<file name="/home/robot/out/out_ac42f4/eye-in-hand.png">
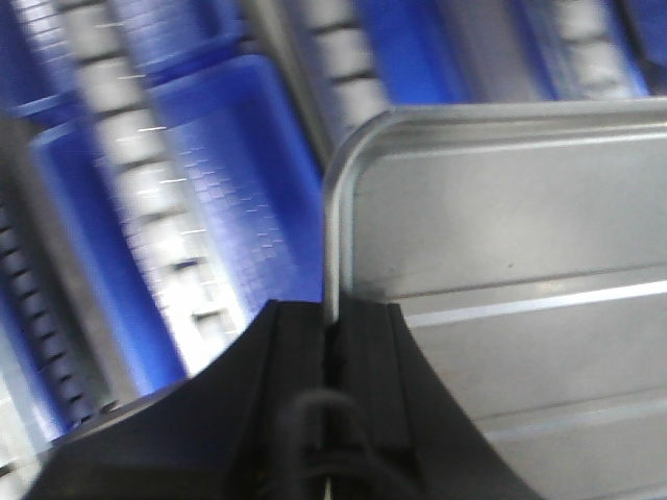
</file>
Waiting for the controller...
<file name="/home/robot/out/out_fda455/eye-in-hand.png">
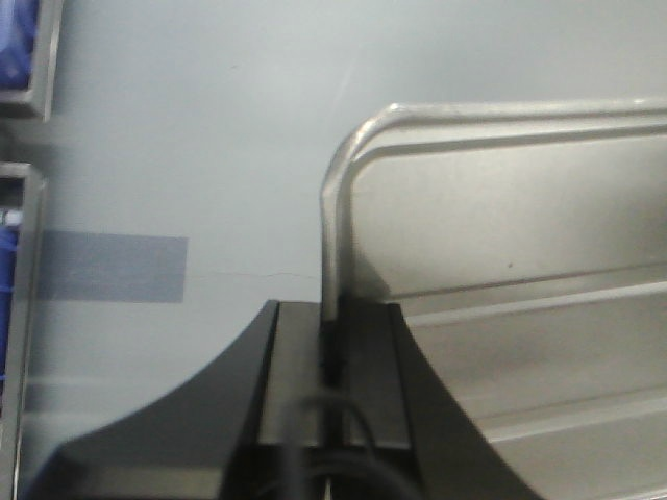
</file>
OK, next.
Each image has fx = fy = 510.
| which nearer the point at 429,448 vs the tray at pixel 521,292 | The point at 429,448 |
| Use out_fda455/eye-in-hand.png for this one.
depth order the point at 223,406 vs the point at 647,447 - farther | The point at 647,447 |
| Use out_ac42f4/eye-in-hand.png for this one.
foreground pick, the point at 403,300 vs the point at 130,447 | The point at 130,447 |
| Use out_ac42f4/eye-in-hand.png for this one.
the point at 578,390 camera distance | 15.6 centimetres |
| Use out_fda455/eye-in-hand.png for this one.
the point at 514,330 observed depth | 15.5 centimetres |
